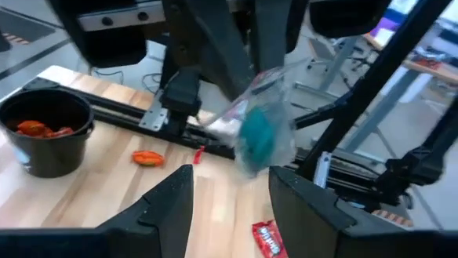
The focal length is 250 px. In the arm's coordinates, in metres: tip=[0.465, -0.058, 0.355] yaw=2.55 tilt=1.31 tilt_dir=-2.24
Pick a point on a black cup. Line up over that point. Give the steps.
Black cup: pixel (49, 156)
Where the gripper would land: (232, 176)
Gap right in the image ≈ -0.212 m
Gap up in the image ≈ 0.246 m
Image right, in the arm's axes = (cos(yaw), sin(yaw)) = (cos(2.55), sin(2.55)) = (-0.830, 0.558)
Image up, in the arm's axes = (-sin(yaw), cos(yaw)) = (-0.558, -0.830)
Move = gap right × image right + gap up × image up = -0.212 × (-0.830, 0.558) + 0.246 × (-0.558, -0.830) = (0.039, -0.322) m
Goal = tip + move = (0.465, -0.058) + (0.039, -0.322) = (0.504, -0.380) m
Length of the move = √(0.039² + (-0.322)²) = 0.324 m
Already lined up (within 0.02 m)? 0.324 ≥ 0.02, so no
